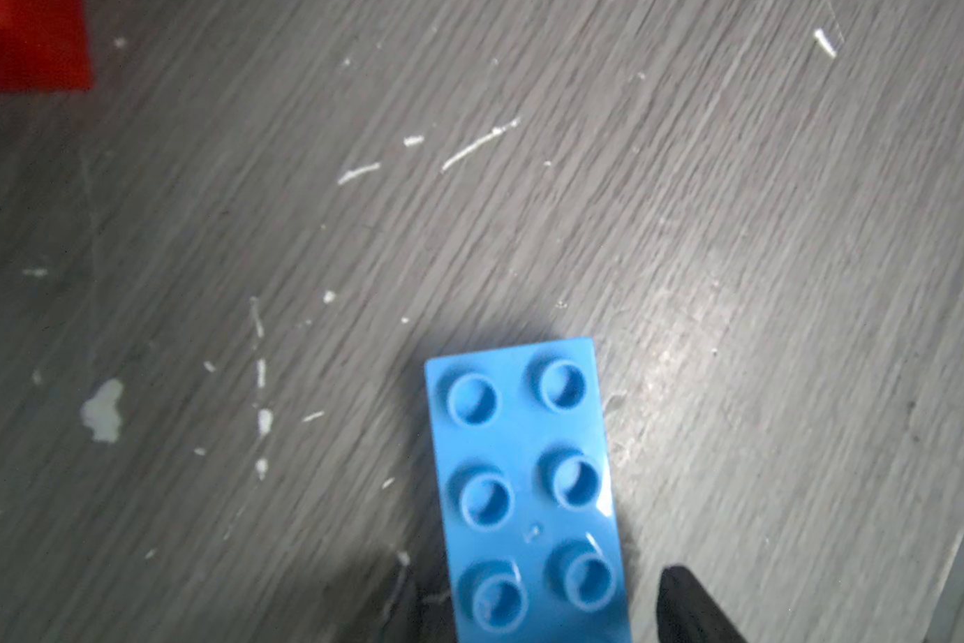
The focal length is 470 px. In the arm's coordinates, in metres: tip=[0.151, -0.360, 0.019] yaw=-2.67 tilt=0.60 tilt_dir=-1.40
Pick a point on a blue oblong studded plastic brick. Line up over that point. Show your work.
Blue oblong studded plastic brick: pixel (515, 402)
Going straight down, the gripper lands at: (530, 597)
Gap right in the picture ~ -0.005 m
Gap up in the picture ~ 0.037 m
Picture right, in the arm's axes = (cos(yaw), sin(yaw)) = (cos(-2.67), sin(-2.67)) = (-0.891, -0.454)
Picture up, in the arm's axes = (-sin(yaw), cos(yaw)) = (0.454, -0.891)
Move = gap right * picture right + gap up * picture up = -0.005 * (-0.891, -0.454) + 0.037 * (0.454, -0.891) = (0.021, -0.031) m
Target = tip + move = (0.151, -0.360) + (0.021, -0.031) = (0.172, -0.391) m
Distance to move = sqrt(0.021**2 + (-0.031)**2) = 0.037 m
Lined up before moving (within 0.02 m)? 0.037 >= 0.02, so no
